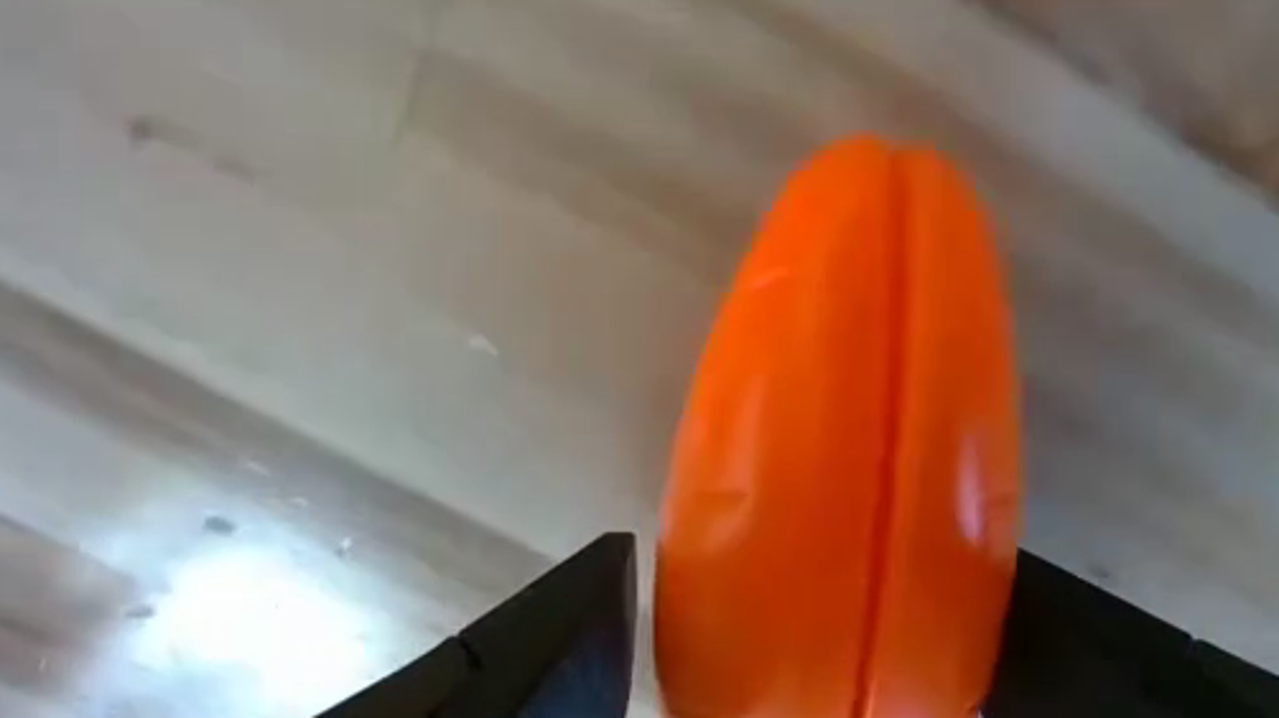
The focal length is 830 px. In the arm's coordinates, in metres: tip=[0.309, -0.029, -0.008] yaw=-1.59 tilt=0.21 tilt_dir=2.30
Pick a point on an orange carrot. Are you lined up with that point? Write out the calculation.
Orange carrot: at (847, 477)
Going straight down, the gripper lands at: (814, 575)
Error right in the image ≈ 0.003 m
Error up in the image ≈ 0.029 m
Image right, in the arm's axes = (cos(yaw), sin(yaw)) = (cos(-1.59), sin(-1.59)) = (-0.019, -1.000)
Image up, in the arm's axes = (-sin(yaw), cos(yaw)) = (1.000, -0.019)
Move = error right × image right + error up × image up = 0.003 × (-0.019, -1.000) + 0.029 × (1.000, -0.019) = (0.029, -0.004) m
Target = tip + move = (0.309, -0.029) + (0.029, -0.004) = (0.338, -0.033) m
Distance to move = √(0.029² + (-0.004)²) = 0.029 m
Lined up (within 0.02 m)? 0.029 ≥ 0.02, so no
